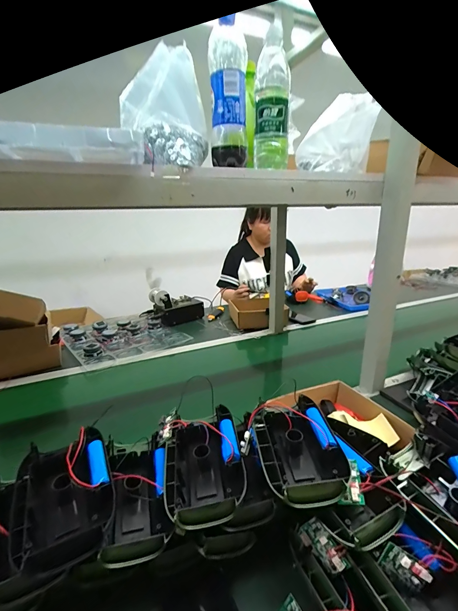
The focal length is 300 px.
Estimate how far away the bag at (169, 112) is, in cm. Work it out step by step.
Endpoints: (162, 41), (187, 168)
Real span: about 20.0 cm
Apparent span = sqrt((187 - 162)^2 + (168 - 41)^2) = 129 px
Distance = focal length * real span / apparent span = 300 * 20.0 / 129 = 46.5 cm
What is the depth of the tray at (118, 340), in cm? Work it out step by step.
Endpoints: (69, 351), (188, 334)
Real span: about 43.8 cm
Apparent span = sqrt((188 - 69)^2 + (351 - 334)^2) = 120 px
Distance = focal length * real span / apparent span = 300 * 43.8 / 120 = 109.5 cm
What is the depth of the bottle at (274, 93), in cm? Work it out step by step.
Endpoints: (275, 18), (273, 169)
Real span: about 27.4 cm
Apparent span = sqrt((275 - 273)^2 + (169 - 18)^2) = 151 px
Distance = focal length * real span / apparent span = 300 * 27.4 / 151 = 54.4 cm
